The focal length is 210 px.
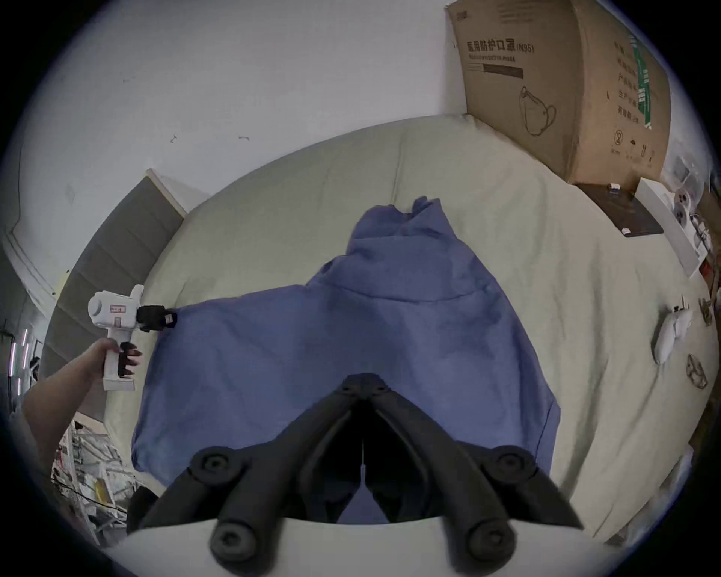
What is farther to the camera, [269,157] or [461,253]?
[269,157]

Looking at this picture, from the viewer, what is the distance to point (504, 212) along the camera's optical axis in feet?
0.849

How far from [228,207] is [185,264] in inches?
9.74

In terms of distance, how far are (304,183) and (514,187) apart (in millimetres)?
471

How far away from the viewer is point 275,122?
64.3 cm

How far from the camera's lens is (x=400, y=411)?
7.2 centimetres

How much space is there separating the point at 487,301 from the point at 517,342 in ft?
0.174

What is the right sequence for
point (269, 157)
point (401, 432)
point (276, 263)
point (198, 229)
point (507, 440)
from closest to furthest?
point (401, 432) < point (507, 440) < point (276, 263) < point (198, 229) < point (269, 157)

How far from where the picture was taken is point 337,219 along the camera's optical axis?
1.147ft

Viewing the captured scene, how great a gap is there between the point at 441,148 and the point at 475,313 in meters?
0.437

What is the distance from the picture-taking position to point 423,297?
8.48 inches

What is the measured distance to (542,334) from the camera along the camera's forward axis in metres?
0.161

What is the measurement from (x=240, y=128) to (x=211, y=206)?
0.359 meters

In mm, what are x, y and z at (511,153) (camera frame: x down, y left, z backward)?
(-322, -358, -353)

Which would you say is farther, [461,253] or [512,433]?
[461,253]

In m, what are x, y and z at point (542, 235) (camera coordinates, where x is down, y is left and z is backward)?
(-0.074, -0.253, -0.219)

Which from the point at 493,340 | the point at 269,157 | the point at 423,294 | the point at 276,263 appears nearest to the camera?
the point at 493,340

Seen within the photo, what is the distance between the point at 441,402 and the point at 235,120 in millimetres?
1084

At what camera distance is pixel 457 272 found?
217 mm

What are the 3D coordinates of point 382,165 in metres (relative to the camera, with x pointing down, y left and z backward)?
(-0.277, -0.051, -0.429)

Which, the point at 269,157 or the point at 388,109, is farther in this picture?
the point at 269,157

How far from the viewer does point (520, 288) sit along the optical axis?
0.639 feet

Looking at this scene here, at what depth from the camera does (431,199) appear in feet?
1.021
